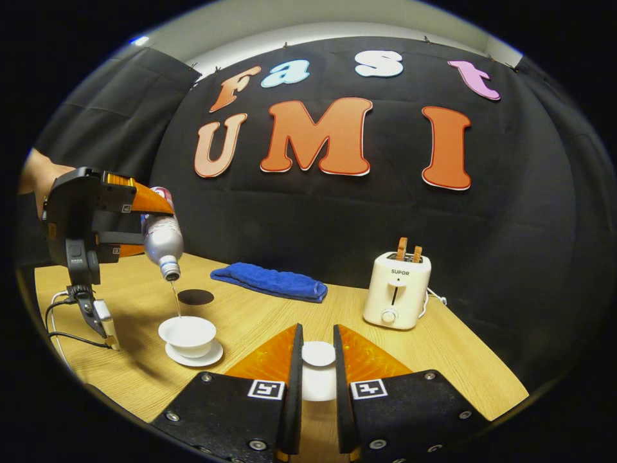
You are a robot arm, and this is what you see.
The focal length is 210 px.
So how far away from us is the spot at (236, 372) in this picture?
~7.9 cm
So how far away from us is the spot at (269, 253) in this picture?
~67.9 cm
So how far away from us is the spot at (310, 312) in this picture?
~44.9 cm
So how far away from us is the spot at (469, 197) in this picture?
~42.2 cm
So how far away from us is the spot at (227, 202) in this picture?
~71.6 cm
So how far away from us is the spot at (183, 110) in this picture?
~80.1 cm
Please tell me the depth of the spot at (395, 89) as seen from the camera.
~45.7 cm
How far would I have to move to get from the spot at (395, 89) to the spot at (183, 110) in a straight line?
~107.8 cm
